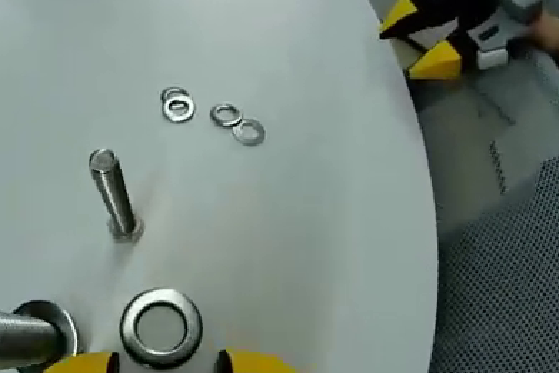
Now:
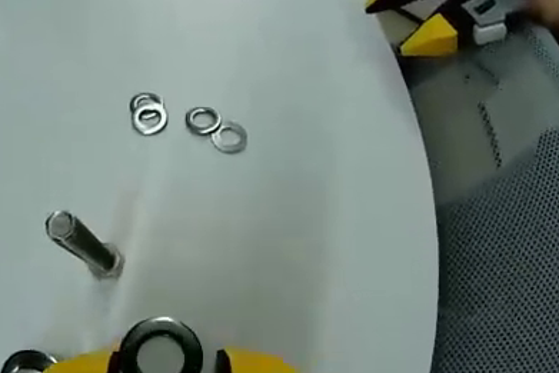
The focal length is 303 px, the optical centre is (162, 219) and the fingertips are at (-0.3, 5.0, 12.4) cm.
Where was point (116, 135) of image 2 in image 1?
[145, 120]
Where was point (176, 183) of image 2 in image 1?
[198, 166]
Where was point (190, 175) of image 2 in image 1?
[211, 162]
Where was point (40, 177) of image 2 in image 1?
[71, 149]
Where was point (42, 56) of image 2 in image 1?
[80, 48]
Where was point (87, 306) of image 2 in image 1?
[103, 268]
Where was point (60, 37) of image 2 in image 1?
[98, 34]
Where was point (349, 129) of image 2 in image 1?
[358, 137]
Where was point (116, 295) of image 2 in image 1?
[130, 262]
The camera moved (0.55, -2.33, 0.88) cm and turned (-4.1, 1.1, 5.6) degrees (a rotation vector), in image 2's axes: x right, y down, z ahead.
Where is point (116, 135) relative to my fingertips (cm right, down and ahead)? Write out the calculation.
Same point in image 1: (145, 120)
Lens distortion: small
Without the rotation = (145, 120) rotated by (4.1, -1.1, -5.6) degrees = (128, 98)
Shift in y = 98 - 135 = -37 px
Pixels from centre = 98 - 219 = -121 px
Depth = (focal length * move down - pixels from centre * move ahead) / shift = (303 * (-2.33) - (-121) * 0.88) / (-37) = (-705.99 - (-106.48)) / (-37) = -599.51 / (-37) = 16.2 cm
Right of the camera ~ -2.5 cm
Down from the camera ~ -4.7 cm
From the fingertips = (right, down, depth) - fingertips = (-2.5, -4.7, 16.2) - (-0.3, 5.0, 12.4) = (-2.2, -9.7, 3.8) cm
Would the fingertips close on that exact spot? no
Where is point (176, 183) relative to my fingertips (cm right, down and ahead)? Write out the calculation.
Same point in image 1: (198, 166)
Lens distortion: small
Without the rotation = (198, 166) rotated by (4.1, -1.1, -5.6) degrees = (186, 140)
Shift in y = 140 - 183 = -43 px
Pixels from centre = 140 - 219 = -79 px
Depth = (focal length * move down - pixels from centre * move ahead) / shift = (303 * (-2.33) - (-79) * 0.88) / (-43) = (-705.99 - (-69.52)) / (-43) = -636.47 / (-43) = 14.8 cm
Right of the camera = (x - centre x) * depth / focal length = (176 - 162) * 14.8 / 303 = 0.7 cm
Down from the camera = (y - centre y) * depth / focal length = (183 - 219) * 14.8 / 303 = -1.8 cm
From the fingertips = (right, down, depth) - fingertips = (0.7, -1.8, 14.8) - (-0.3, 5.0, 12.4) = (1.0, -6.8, 2.4) cm
Would the fingertips close on that exact spot? no
